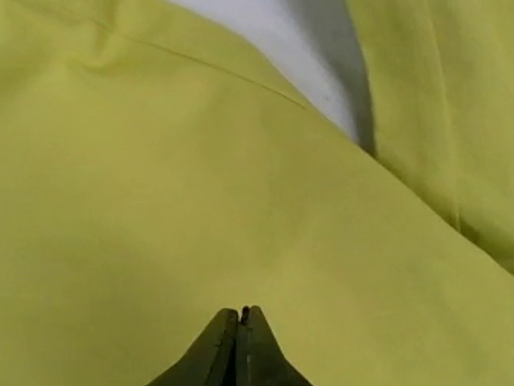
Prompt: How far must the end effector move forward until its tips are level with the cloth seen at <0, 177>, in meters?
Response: Roughly 0.116 meters.

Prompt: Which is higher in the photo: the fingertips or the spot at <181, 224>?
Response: The spot at <181, 224> is higher in the photo.

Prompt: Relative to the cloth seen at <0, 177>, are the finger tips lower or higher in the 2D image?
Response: The finger tips are lower in the 2D image.

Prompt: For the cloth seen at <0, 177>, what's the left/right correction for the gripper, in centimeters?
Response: Estimate: 11.2 centimeters left.

